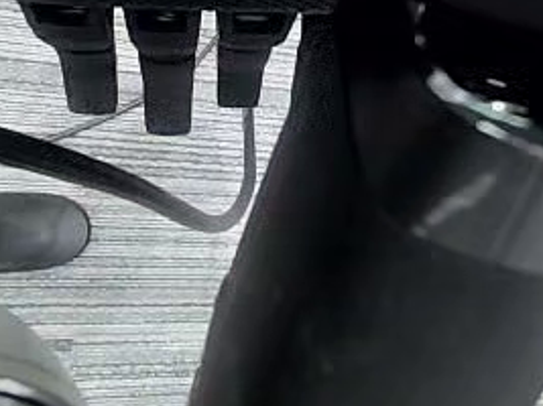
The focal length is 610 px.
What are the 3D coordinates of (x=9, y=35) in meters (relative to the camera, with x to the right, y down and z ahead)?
(-0.243, -0.155, 0.542)

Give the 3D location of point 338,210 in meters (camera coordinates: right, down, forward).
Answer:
(0.008, 0.001, 0.072)

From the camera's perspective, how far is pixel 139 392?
582 mm

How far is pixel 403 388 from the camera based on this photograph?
78 mm

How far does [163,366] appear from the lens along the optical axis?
58.8cm

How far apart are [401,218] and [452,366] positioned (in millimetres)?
20

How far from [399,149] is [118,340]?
0.544 m

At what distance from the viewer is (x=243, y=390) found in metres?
0.091

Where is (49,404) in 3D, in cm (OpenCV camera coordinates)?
(-4.5, 4.1, 12.9)

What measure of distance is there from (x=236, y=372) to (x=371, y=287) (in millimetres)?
29

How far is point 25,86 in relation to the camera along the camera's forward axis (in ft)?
1.826

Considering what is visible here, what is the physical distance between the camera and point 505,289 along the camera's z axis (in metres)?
0.069

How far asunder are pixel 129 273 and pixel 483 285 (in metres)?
0.524

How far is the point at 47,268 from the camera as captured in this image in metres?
0.541

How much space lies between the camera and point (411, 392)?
0.079 m

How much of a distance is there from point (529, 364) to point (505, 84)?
0.033 m

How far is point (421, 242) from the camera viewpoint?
0.221 ft
